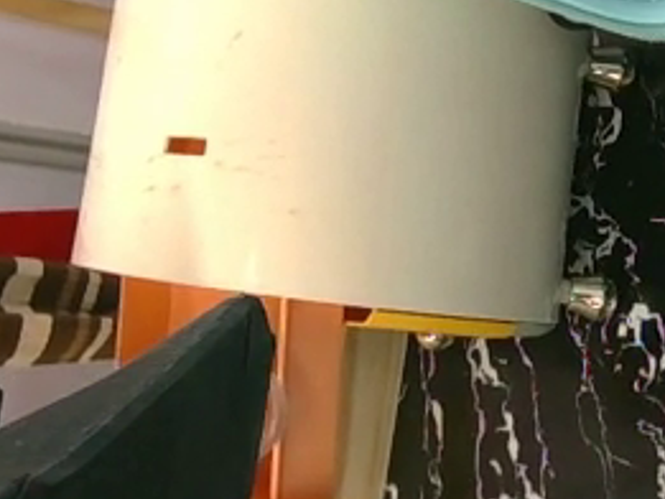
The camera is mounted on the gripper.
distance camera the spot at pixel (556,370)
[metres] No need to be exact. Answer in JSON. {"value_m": 0.56}
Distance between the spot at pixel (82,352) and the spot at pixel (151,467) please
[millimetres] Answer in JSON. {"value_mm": 513}
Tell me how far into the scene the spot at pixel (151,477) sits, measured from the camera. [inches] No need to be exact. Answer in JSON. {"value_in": 4}
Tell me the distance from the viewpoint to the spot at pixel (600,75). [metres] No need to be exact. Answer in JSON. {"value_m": 0.52}
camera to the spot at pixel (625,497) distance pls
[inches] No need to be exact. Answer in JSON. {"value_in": 20}
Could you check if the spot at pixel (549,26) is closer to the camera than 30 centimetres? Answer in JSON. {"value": false}
